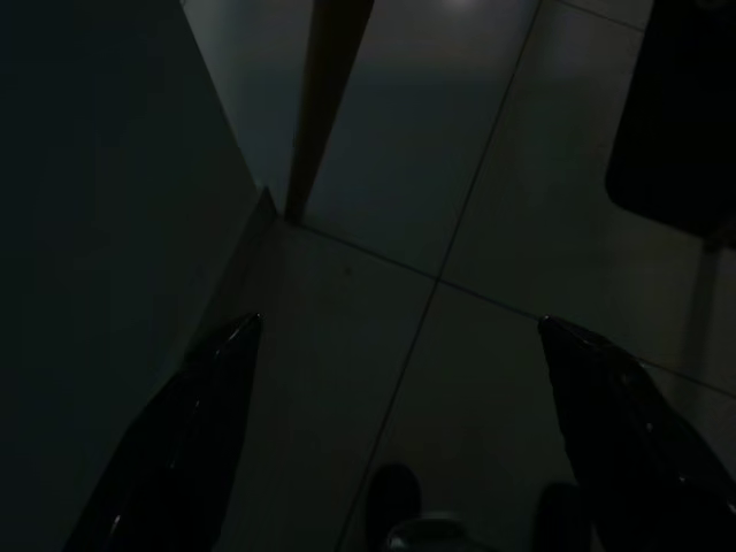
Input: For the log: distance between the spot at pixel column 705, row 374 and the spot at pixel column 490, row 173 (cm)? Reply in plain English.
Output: Measured in 3D, the distance from the spot at pixel column 705, row 374 to the spot at pixel column 490, row 173 is 45.2 centimetres.
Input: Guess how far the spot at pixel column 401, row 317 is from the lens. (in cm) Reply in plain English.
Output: Measured from the camera, the spot at pixel column 401, row 317 is 70.3 centimetres away.
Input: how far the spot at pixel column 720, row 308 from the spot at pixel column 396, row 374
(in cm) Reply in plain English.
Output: Measured point to point, the spot at pixel column 720, row 308 and the spot at pixel column 396, row 374 are 53.2 centimetres apart.
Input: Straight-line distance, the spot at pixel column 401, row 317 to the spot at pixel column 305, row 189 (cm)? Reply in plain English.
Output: In the real scene, the spot at pixel column 401, row 317 and the spot at pixel column 305, row 189 are separated by 23.4 centimetres, point to point.
